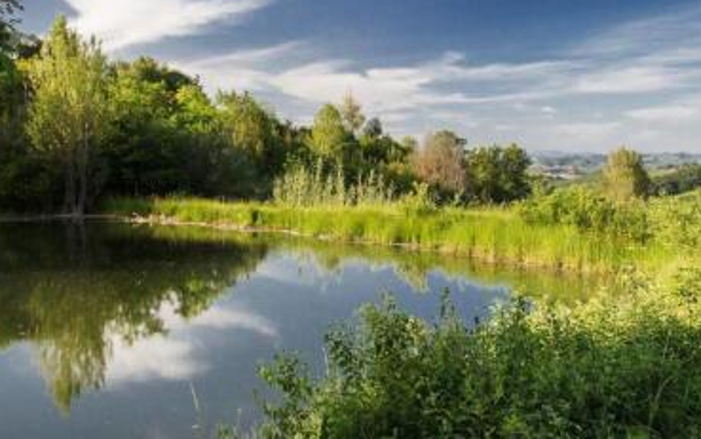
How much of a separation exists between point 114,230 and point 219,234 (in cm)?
281

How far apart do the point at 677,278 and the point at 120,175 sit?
20.6 metres

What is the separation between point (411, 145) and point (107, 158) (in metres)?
23.9

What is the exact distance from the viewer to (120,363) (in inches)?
251

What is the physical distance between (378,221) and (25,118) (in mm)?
14618

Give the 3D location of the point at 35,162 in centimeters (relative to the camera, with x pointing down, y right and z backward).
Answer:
(-188, -1040, -2189)

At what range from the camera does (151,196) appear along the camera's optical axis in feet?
77.5

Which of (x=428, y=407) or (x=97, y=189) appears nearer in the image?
(x=428, y=407)

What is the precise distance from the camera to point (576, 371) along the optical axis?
3.84 meters

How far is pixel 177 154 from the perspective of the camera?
24792mm

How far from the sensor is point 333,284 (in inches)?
424

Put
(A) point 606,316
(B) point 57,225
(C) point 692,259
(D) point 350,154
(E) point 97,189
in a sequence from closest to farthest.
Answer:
(A) point 606,316 → (C) point 692,259 → (B) point 57,225 → (E) point 97,189 → (D) point 350,154

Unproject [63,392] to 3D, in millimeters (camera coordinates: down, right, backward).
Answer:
(1421, -2367, -5591)

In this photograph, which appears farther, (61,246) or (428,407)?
(61,246)

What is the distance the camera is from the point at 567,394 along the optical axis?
3.83 meters

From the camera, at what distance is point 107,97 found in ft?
81.4

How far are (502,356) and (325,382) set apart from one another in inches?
41.9

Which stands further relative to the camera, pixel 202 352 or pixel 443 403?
pixel 202 352

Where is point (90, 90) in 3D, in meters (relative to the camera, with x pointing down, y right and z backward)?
(-4.23, -8.54, -21.73)

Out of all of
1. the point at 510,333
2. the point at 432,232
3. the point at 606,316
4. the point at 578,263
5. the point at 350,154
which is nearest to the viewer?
the point at 510,333

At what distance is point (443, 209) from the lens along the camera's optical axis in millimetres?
16709

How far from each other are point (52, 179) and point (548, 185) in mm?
15706

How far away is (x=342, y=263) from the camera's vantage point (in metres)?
13.1
